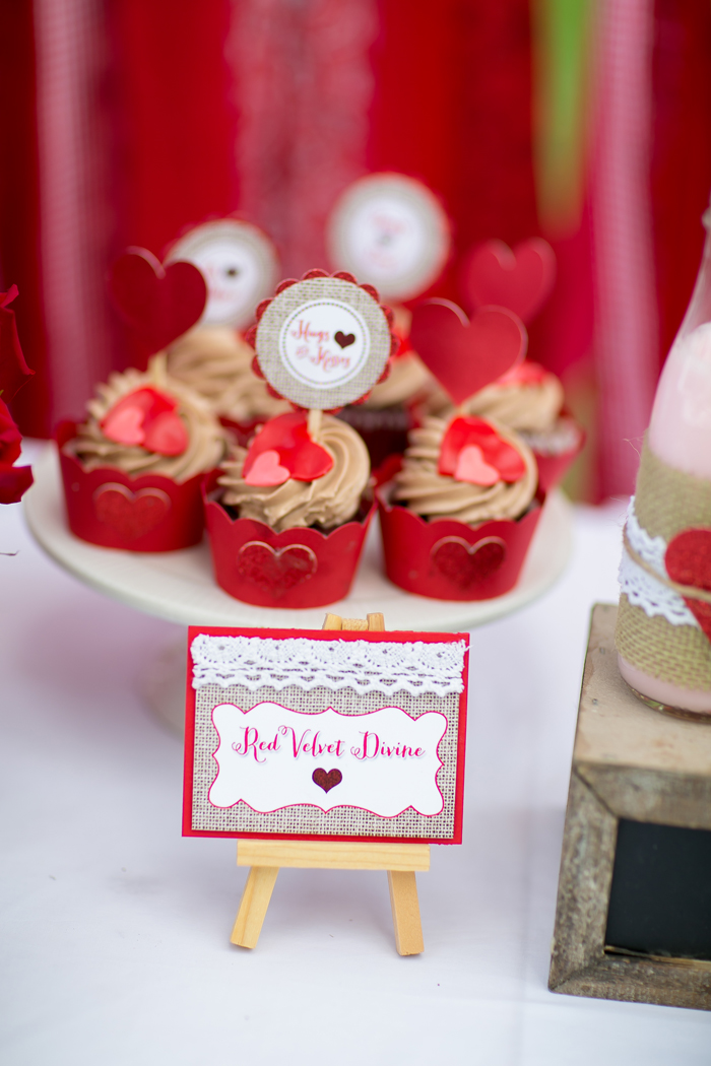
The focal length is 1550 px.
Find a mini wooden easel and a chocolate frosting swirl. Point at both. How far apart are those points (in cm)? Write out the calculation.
Mini wooden easel: at (332, 860), depth ≈ 57.0 cm
Chocolate frosting swirl: at (137, 455), depth ≈ 70.9 cm
Offset in the image plane ≈ 18.0 cm
Depth offset = 70.9 - 57.0 = 13.9 cm
Straight-line distance = √(offset in the image plane² + depth offset²) = √(18.0² + 13.9²) = 22.7 cm
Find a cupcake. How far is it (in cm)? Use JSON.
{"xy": [289, 512], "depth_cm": 66.3}
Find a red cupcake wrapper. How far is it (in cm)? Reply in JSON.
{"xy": [281, 557], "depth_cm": 65.8}
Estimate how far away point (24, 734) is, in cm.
69.5
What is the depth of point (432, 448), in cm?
71.4
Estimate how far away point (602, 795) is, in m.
0.553
